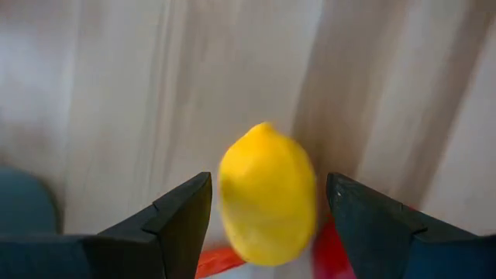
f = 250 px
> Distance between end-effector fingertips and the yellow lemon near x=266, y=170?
7 mm
